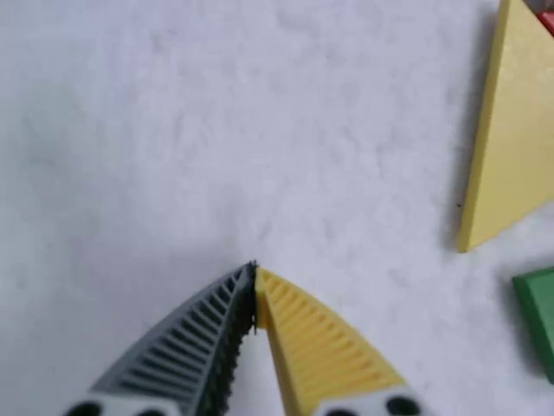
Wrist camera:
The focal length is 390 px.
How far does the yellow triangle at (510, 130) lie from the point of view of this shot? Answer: The yellow triangle at (510, 130) sits about 12.9 centimeters away.
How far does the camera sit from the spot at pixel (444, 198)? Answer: Roughly 13.3 centimeters from the viewpoint.
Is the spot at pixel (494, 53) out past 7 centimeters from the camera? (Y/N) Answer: Y
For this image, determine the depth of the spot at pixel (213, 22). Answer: Looks like 15.2 centimeters.
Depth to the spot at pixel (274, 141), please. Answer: Looks like 14.2 centimeters.
